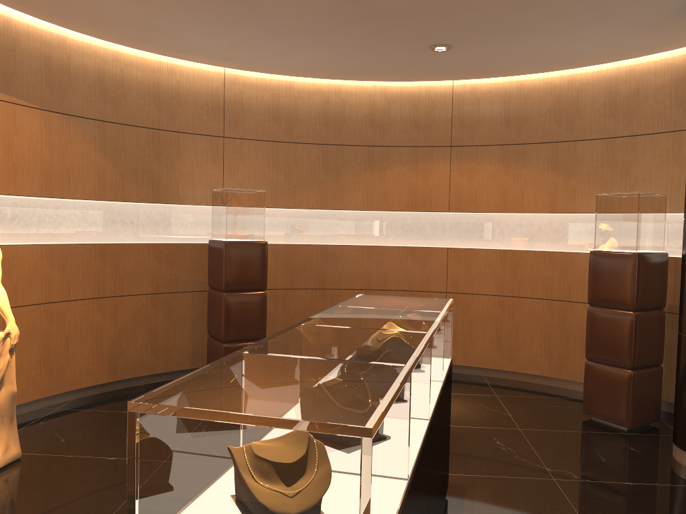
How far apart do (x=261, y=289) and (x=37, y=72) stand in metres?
2.71

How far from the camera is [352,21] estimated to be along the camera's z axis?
4.79m

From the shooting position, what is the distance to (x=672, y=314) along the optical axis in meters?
5.46

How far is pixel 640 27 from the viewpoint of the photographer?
15.6 ft

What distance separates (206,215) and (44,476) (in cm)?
317

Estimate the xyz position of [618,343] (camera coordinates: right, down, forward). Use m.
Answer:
(2.31, 0.73, 4.99)

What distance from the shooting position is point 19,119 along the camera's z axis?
16.0 ft

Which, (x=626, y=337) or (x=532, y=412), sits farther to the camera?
(x=532, y=412)

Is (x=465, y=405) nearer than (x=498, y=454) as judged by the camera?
No

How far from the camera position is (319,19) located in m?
4.74

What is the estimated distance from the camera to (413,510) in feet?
6.45

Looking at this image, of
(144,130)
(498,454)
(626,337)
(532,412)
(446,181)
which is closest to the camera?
(498,454)

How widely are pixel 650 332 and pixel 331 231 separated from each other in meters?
3.43

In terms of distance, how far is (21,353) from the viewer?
4.98m

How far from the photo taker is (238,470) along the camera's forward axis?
136 cm

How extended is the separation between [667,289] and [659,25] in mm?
2324

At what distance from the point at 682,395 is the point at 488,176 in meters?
3.10

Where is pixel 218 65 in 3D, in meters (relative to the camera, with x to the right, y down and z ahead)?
(-1.29, -2.00, 6.18)

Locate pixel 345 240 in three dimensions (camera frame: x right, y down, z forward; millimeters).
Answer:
(27, -190, 6892)

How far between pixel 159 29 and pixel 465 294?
414 cm

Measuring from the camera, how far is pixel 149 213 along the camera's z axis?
5972 millimetres

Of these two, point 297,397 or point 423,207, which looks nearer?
point 297,397

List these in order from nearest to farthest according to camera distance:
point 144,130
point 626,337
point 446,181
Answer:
point 626,337 < point 144,130 < point 446,181
